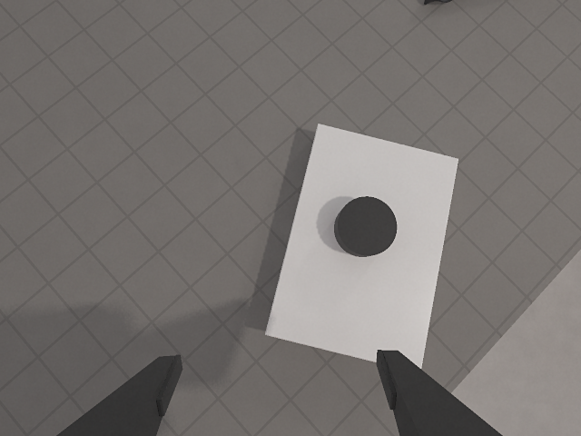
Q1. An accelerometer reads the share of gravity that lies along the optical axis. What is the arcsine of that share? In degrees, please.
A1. 81

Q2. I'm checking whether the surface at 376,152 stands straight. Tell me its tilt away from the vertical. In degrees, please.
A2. 90

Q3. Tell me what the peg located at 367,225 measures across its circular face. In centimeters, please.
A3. 3

